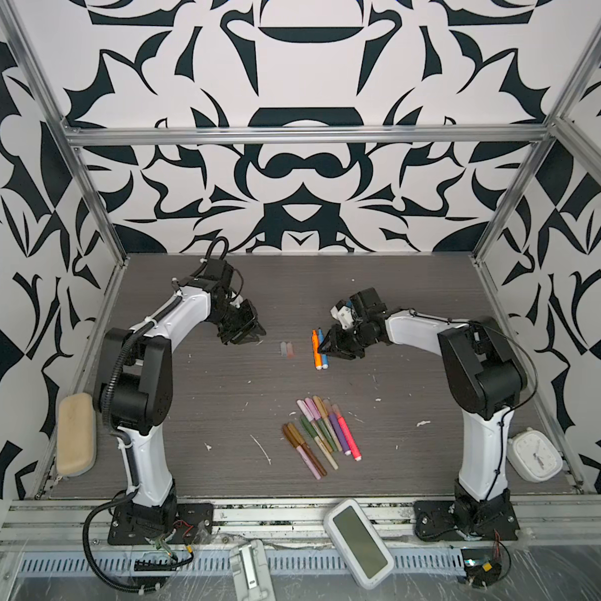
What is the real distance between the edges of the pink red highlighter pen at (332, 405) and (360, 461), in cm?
13.4
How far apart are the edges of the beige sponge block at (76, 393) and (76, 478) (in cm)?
18.3
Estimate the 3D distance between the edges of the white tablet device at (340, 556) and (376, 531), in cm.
8.0
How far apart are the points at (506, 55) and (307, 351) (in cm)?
81.0
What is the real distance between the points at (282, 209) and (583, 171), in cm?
73.3
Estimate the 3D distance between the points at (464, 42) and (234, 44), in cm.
49.0
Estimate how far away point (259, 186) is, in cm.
109.0
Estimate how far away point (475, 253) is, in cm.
126.7
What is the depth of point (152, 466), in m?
0.603
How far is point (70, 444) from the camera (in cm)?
82.0
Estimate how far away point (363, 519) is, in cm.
71.7
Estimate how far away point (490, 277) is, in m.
1.237
